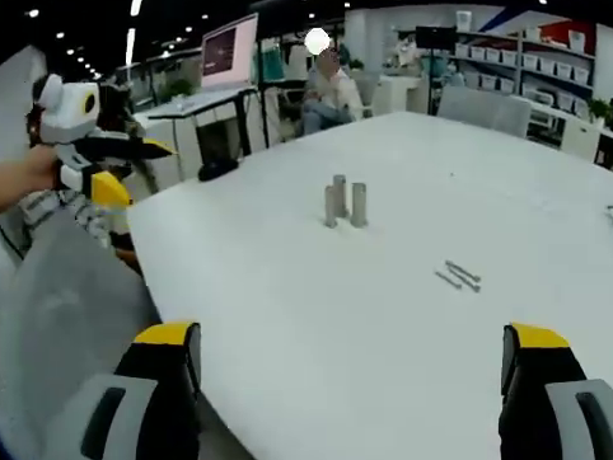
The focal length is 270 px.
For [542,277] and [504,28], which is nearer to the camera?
[542,277]

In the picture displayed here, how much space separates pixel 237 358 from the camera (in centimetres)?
23.4

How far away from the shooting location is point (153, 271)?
0.347m

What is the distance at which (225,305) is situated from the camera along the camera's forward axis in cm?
29.2

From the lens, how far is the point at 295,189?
51.6cm

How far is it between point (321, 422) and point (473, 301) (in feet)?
0.667

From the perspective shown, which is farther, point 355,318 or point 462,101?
point 462,101

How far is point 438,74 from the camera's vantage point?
331.8cm

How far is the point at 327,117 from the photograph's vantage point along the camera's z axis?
7.228 feet

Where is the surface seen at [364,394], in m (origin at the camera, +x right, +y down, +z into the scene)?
(0.043, 0.140, 0.193)

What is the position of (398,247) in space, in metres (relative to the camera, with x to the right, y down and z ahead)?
(0.122, 0.024, 0.346)

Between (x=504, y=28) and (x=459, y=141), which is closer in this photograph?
(x=459, y=141)

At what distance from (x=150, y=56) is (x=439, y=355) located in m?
6.007

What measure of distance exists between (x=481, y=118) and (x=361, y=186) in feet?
3.089

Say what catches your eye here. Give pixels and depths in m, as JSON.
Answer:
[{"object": "pins", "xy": [359, 203], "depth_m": 0.375}]

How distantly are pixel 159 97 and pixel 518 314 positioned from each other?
14.934ft

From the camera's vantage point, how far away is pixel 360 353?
0.227 m

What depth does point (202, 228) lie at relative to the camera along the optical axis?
43.3 centimetres
